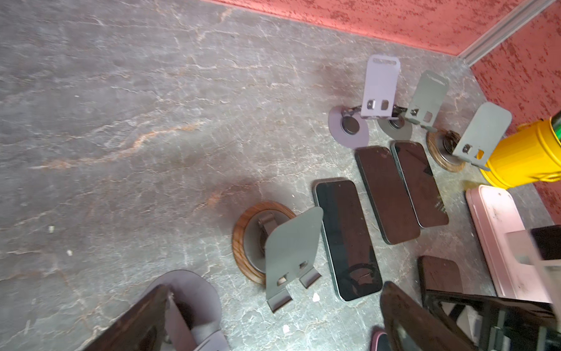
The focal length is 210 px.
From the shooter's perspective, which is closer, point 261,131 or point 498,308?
point 498,308

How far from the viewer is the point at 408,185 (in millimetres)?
371

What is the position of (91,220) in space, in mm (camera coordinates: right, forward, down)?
(-197, 217, 43)

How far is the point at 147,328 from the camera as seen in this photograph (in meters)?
0.080

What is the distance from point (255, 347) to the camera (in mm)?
227

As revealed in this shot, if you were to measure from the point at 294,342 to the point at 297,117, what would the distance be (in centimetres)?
28.7

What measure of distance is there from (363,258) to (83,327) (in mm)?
310

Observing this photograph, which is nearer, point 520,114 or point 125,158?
point 125,158

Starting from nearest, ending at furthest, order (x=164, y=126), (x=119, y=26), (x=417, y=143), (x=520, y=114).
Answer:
(x=164, y=126)
(x=119, y=26)
(x=417, y=143)
(x=520, y=114)

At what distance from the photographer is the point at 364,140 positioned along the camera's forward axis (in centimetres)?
38.7

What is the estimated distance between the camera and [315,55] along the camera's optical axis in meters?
0.424

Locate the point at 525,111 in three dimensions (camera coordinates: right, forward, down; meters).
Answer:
(0.628, 0.565, -0.153)

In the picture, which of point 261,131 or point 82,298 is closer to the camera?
point 82,298

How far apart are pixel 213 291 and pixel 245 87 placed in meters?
0.273

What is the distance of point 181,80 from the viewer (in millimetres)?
308

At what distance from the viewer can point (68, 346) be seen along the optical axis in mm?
182

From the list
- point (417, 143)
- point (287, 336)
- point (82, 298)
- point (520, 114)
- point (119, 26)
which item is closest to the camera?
point (82, 298)

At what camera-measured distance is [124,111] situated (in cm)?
26.7

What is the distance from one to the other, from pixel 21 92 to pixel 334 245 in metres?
0.412

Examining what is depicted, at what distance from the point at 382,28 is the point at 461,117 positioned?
274mm

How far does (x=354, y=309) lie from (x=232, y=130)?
0.908 ft

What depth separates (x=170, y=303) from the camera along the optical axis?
20.2 cm

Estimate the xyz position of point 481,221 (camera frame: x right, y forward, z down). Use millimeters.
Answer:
(353, 386, 75)
